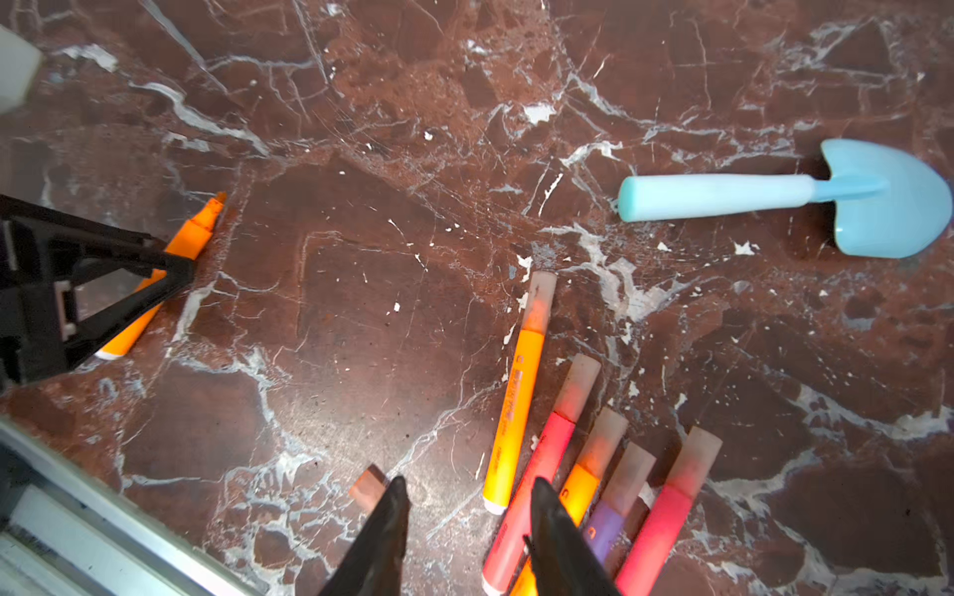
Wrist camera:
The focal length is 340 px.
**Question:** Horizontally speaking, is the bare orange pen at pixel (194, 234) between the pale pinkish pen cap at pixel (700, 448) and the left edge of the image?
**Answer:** yes

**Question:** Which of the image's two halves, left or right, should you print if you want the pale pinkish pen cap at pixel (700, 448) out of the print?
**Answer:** left

